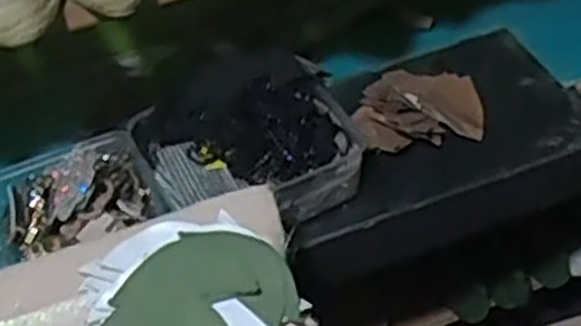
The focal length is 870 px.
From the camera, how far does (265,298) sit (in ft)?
2.061

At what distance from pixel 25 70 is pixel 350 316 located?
1.720 ft

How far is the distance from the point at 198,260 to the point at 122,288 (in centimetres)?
5.9

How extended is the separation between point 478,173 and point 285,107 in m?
0.206

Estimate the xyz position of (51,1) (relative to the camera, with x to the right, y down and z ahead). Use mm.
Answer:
(-195, -132, 726)

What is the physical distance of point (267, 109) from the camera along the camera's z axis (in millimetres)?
824

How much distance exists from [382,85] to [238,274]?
373 mm

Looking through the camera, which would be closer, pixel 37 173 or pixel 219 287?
pixel 219 287

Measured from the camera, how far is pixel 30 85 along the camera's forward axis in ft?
3.581

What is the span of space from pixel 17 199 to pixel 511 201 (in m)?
0.490

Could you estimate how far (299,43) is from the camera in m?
1.104

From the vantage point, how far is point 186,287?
2.090 feet

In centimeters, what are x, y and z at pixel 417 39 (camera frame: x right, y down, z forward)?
(15.6, -15.1, 105.0)

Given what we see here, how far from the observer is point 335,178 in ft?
2.761

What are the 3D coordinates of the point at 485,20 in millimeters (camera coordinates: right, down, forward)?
(233, -171, 1024)

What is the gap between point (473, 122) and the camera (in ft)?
2.953

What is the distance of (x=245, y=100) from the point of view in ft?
2.753

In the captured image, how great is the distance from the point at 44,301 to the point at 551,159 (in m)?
0.488

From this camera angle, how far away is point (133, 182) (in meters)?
0.880
